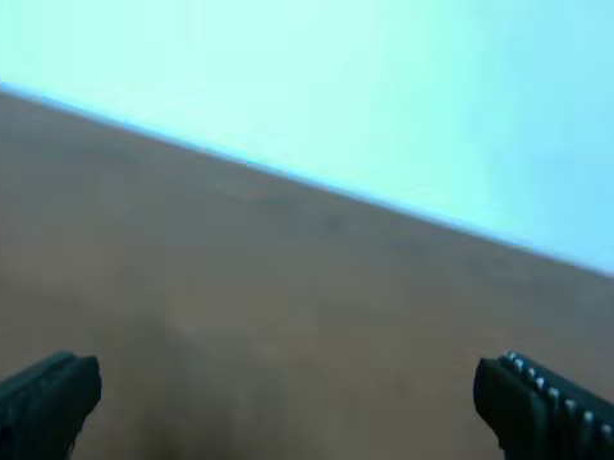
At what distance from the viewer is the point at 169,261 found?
0.41 meters

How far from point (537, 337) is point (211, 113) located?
0.52 m

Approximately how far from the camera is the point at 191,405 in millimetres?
292

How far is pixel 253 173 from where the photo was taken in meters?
0.62

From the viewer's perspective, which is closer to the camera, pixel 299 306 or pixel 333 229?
pixel 299 306

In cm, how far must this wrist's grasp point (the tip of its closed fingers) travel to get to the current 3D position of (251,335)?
27.7

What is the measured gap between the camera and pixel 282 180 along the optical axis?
2.058 feet

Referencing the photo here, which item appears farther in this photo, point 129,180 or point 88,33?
point 88,33

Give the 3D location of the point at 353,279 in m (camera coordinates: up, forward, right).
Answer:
(-0.056, 0.476, 0.053)

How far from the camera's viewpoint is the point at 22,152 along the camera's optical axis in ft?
1.60

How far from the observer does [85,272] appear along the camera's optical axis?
0.36 metres

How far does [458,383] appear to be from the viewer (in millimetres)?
387

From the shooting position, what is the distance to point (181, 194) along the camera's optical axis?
0.52 metres

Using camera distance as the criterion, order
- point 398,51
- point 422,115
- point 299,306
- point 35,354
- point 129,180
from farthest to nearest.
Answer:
point 422,115, point 398,51, point 129,180, point 299,306, point 35,354

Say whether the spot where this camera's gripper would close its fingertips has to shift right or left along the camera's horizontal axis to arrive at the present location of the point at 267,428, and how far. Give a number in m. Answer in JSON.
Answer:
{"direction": "left", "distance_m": 0.023}

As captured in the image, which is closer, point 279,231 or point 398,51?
point 279,231

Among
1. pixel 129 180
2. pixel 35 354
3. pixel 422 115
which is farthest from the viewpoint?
pixel 422 115

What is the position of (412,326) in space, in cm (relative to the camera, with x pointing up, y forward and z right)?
(-10.1, 43.8, 11.0)

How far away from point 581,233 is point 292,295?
1.673 ft

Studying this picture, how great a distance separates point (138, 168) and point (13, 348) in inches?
11.92

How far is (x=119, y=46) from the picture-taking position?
56.8 centimetres

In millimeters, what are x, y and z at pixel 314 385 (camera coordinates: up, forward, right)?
(-127, 338, 5)

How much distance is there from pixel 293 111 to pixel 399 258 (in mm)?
256

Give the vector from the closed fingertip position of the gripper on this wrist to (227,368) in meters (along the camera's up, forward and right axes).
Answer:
(-0.076, 0.231, -0.059)

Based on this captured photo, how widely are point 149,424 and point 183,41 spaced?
19.20 inches

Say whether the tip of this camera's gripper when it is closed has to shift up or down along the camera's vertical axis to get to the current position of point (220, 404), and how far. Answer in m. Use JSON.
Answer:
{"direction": "down", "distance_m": 0.094}

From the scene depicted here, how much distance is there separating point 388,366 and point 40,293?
0.31 meters
